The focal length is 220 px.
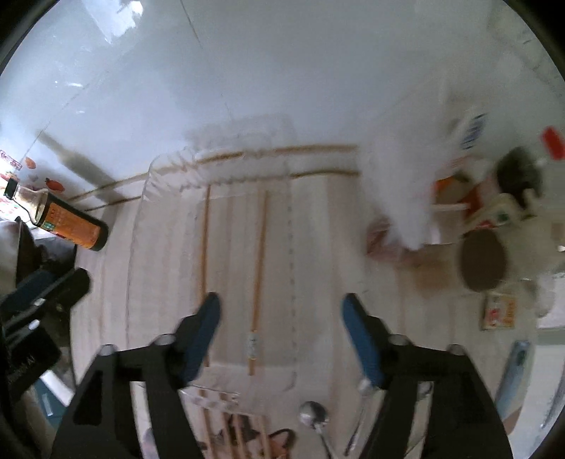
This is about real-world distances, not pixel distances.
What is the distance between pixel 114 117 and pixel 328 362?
1.246 ft

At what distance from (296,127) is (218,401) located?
1.124 ft

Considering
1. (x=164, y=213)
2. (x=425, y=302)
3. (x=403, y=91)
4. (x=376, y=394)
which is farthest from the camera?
(x=164, y=213)

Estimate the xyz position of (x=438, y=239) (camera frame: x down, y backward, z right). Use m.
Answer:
(0.000, -0.166, 0.146)

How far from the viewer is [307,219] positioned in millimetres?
271

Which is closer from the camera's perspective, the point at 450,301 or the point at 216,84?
the point at 216,84

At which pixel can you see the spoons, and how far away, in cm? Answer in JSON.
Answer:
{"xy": [313, 422], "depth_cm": 19.0}

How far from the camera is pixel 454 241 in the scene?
0.497 feet

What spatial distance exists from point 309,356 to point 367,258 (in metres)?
0.133

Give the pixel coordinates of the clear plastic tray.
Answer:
(148, 198)

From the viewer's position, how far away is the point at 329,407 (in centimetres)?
19.7

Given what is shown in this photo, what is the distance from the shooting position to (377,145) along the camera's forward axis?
0.166m

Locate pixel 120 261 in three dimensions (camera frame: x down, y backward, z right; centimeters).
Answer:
(3.5, -29.0, -27.3)

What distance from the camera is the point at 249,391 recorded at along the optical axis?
214mm

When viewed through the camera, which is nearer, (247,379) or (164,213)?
(247,379)

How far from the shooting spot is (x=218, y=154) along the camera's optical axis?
0.848ft

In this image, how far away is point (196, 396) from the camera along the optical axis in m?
0.215

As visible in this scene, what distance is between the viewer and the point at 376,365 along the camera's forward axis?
67mm

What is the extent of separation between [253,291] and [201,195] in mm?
161
